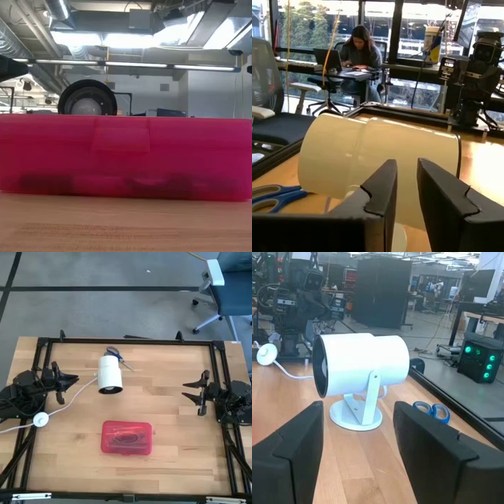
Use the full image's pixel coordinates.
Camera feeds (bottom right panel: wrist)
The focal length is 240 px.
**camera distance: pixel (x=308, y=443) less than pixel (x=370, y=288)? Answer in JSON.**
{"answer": true}

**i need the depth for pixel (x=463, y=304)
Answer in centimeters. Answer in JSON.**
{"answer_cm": 276.6}

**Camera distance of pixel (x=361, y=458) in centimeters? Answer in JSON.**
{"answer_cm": 36.8}

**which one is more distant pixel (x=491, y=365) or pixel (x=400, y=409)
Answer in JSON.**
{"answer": "pixel (x=491, y=365)"}

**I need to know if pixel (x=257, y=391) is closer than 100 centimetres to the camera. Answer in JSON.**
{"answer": true}

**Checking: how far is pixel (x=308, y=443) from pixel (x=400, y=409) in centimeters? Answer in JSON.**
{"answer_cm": 4.2}

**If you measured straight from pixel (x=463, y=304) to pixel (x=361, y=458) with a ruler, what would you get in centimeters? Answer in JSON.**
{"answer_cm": 273.3}

